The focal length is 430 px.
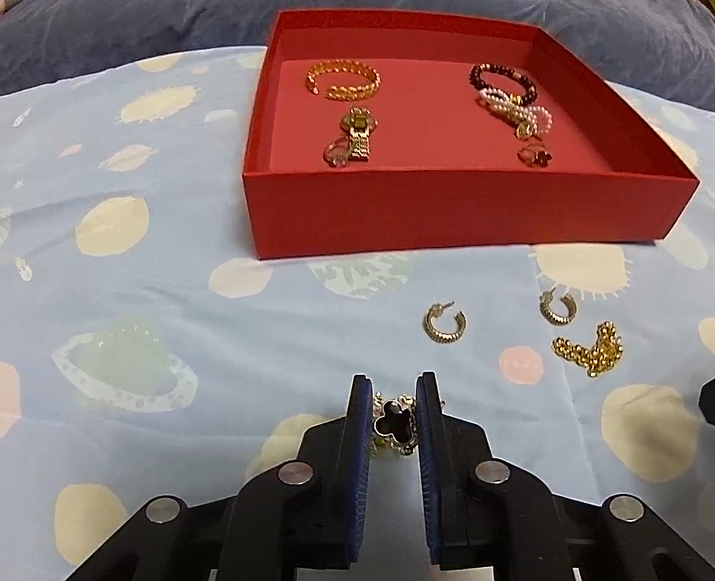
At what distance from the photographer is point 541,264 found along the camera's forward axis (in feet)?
0.68

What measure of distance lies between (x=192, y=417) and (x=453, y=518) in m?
0.12

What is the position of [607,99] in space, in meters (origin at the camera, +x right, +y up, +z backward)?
(0.177, 0.139, -0.253)

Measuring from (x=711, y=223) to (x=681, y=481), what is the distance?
0.693 feet

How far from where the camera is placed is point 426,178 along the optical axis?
17.1cm

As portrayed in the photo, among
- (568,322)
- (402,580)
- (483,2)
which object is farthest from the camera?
(483,2)

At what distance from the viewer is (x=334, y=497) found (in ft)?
0.24

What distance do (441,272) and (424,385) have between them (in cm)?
9.6

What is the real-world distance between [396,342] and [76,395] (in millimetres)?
137

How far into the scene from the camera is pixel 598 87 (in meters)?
0.26

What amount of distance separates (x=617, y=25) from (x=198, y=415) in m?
1.03

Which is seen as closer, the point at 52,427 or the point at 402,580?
the point at 402,580

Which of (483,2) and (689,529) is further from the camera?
(483,2)

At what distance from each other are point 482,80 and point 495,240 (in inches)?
7.62

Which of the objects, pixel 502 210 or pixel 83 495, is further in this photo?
pixel 502 210

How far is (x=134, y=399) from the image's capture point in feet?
0.50

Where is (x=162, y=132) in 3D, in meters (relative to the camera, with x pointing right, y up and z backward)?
(-0.135, 0.106, -0.262)

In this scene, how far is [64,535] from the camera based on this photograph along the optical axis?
0.11m

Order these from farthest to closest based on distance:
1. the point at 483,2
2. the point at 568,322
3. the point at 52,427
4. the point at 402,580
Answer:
the point at 483,2 → the point at 568,322 → the point at 52,427 → the point at 402,580

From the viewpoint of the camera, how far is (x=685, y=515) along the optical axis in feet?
0.41

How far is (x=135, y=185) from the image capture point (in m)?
0.23

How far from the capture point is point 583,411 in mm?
157

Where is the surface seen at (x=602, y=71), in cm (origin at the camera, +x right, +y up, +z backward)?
(51.5, 47.3, -73.7)
